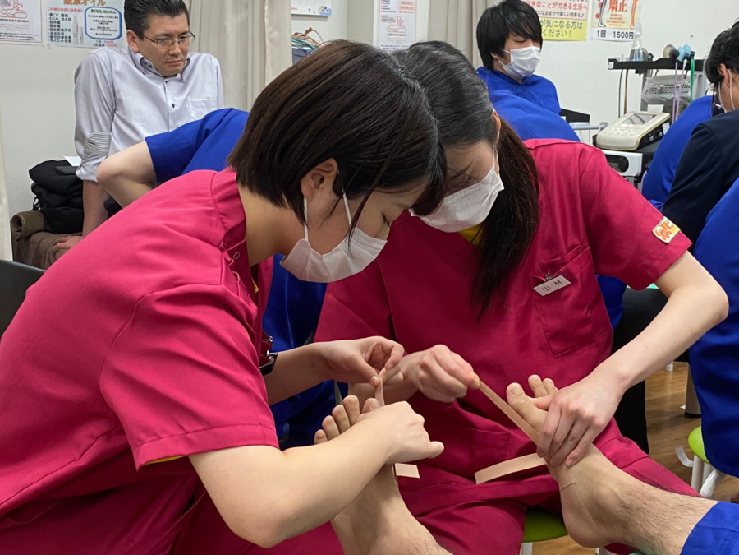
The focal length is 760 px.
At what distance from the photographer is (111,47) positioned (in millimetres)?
3406

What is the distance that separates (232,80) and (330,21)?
891 millimetres

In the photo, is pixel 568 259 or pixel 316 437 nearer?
pixel 316 437

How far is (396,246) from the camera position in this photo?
4.62ft

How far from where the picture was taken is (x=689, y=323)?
126cm

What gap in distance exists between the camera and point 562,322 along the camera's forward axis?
1.37 m

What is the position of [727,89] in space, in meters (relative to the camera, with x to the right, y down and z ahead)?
(1.08, -0.57, 2.30)

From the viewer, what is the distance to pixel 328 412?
1786mm

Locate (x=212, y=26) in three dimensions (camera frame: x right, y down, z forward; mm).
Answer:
(-739, -1177, 3586)

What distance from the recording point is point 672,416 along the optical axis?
3.00 meters

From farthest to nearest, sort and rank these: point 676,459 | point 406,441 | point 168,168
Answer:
point 676,459
point 168,168
point 406,441

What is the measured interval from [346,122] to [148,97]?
96.6 inches

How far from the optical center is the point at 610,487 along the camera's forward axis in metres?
1.16

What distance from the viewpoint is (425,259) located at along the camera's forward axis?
140cm

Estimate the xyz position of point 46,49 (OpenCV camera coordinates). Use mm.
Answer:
(-1426, -1004, 3367)

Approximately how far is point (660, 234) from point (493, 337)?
341 millimetres

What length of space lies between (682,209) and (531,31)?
134 centimetres

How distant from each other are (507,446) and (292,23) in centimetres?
323

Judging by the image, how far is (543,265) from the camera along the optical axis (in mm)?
1372

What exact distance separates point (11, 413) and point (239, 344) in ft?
1.01

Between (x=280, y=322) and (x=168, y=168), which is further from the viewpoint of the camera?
(x=168, y=168)

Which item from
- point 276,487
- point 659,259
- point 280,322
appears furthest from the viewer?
point 280,322

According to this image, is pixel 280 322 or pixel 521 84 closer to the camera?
pixel 280 322
